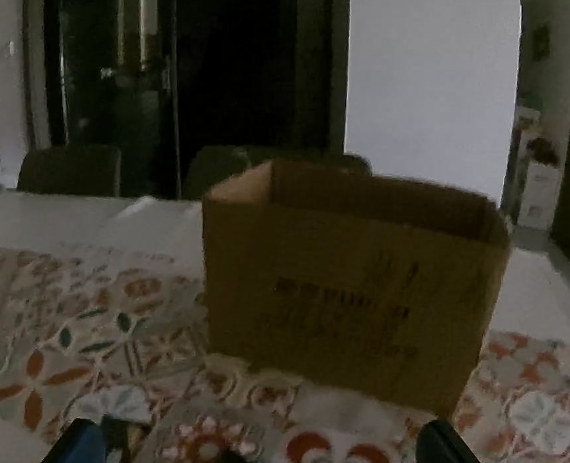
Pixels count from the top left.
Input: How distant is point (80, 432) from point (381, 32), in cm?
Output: 144.6 cm
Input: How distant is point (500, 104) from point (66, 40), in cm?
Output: 191.9 cm
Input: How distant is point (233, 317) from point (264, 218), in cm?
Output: 9.8 cm
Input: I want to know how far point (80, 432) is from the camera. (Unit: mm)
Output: 91 mm
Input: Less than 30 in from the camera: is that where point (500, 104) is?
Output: no
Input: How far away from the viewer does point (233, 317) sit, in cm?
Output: 33.9 cm
